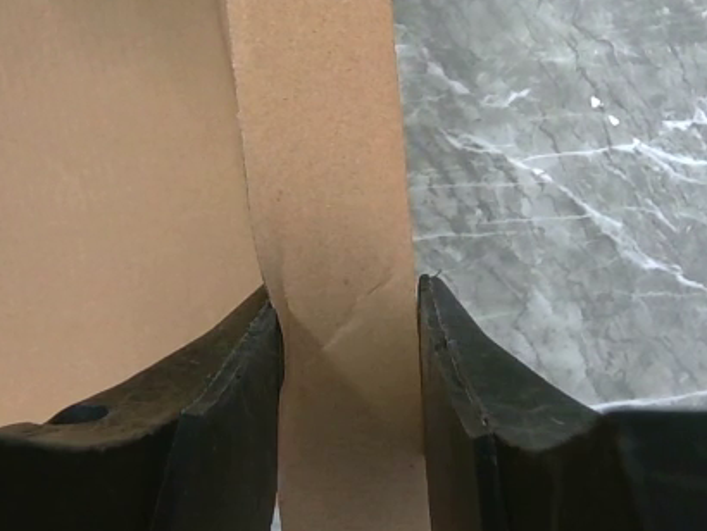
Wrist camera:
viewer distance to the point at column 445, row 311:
11.9 cm
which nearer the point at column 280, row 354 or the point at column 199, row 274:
the point at column 280, row 354
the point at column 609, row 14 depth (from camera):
25.4 cm
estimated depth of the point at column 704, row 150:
26.9 cm
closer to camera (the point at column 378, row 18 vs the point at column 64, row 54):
the point at column 378, row 18
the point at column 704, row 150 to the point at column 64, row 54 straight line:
24.8 cm
